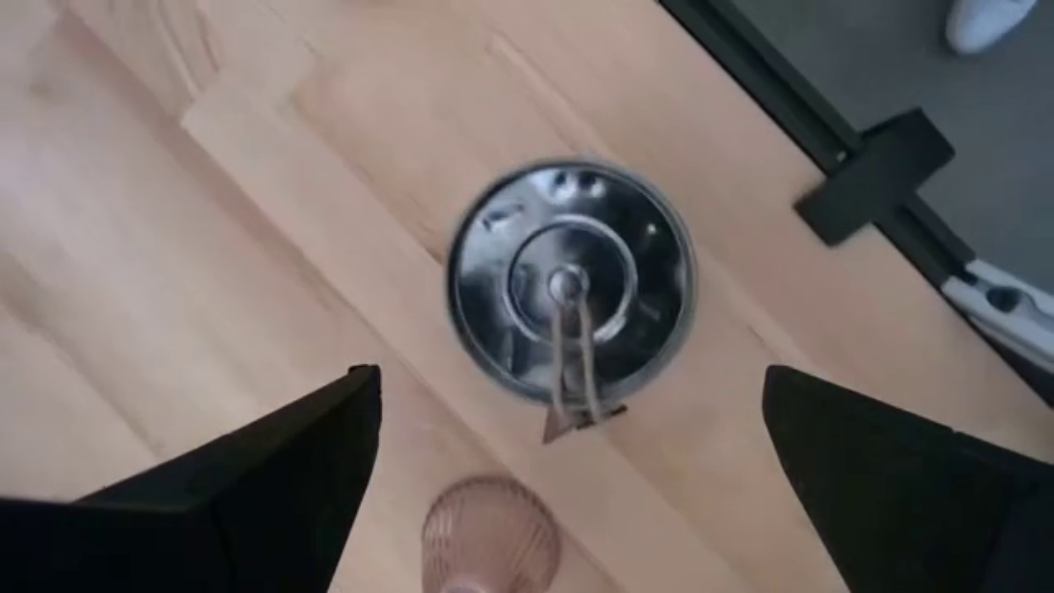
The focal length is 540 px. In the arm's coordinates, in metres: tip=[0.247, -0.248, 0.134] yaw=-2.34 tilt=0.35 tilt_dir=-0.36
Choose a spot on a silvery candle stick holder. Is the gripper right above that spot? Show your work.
Silvery candle stick holder: at (567, 282)
Going straight down, the gripper lands at: (590, 359)
Gap right in the image ≈ -0.007 m
Gap up in the image ≈ 0.023 m
Image right, in the arm's axes = (cos(yaw), sin(yaw)) = (cos(-2.34), sin(-2.34)) = (-0.696, -0.718)
Image up, in the arm's axes = (-sin(yaw), cos(yaw)) = (0.718, -0.696)
Move = gap right · image right + gap up · image up = -0.007 · (-0.696, -0.718) + 0.023 · (0.718, -0.696) = (0.021, -0.011) m
Goal = tip + move = (0.247, -0.248) + (0.021, -0.011) = (0.268, -0.259) m
Distance to move = √(0.021² + (-0.011)²) = 0.024 m
Lined up (within 0.02 m)? 0.024 ≥ 0.02, so no
